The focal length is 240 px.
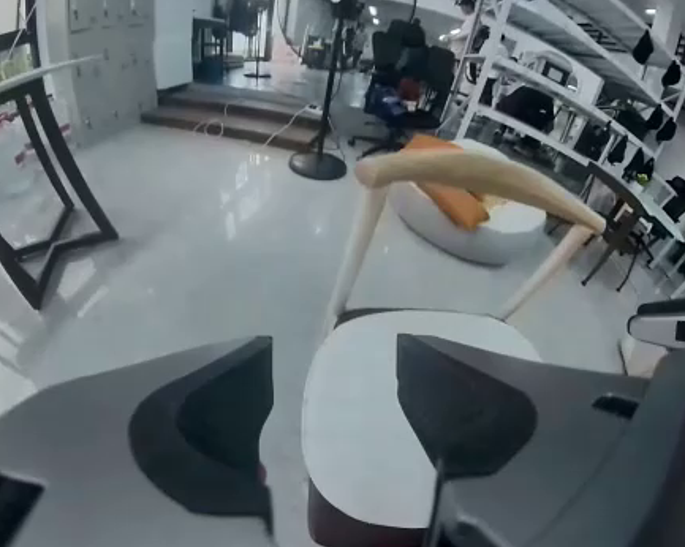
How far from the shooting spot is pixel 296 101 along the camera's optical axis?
2.166m

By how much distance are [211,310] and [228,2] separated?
4.942 metres

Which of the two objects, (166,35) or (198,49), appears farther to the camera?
(198,49)

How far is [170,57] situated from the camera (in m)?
1.712

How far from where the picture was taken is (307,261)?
115.2 cm

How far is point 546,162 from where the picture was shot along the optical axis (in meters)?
2.479

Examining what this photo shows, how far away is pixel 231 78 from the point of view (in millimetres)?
2607

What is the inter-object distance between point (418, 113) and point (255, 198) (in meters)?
1.533

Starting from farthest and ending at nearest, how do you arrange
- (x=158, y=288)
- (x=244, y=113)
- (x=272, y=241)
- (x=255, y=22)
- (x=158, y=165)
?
(x=255, y=22) > (x=244, y=113) > (x=158, y=165) > (x=272, y=241) > (x=158, y=288)

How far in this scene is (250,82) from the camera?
8.165 feet

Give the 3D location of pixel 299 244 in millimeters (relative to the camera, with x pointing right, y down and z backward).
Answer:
(-218, -145, -1211)

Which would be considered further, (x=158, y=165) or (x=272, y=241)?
(x=158, y=165)

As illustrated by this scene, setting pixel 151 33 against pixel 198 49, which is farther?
pixel 198 49

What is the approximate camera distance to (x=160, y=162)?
146.2 cm

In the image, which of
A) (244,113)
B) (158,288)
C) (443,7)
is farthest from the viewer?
(443,7)

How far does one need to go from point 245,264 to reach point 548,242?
2275 millimetres

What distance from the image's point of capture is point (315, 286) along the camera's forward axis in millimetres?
1070

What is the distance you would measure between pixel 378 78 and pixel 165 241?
2140 millimetres

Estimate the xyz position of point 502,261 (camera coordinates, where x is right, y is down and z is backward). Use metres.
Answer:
(0.947, -0.034, -1.299)

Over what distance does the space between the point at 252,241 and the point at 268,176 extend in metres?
0.658

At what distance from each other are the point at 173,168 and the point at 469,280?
209.7cm

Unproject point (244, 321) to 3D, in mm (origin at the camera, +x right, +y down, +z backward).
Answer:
(-372, 195, -904)

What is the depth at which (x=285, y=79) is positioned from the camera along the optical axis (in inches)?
115.20
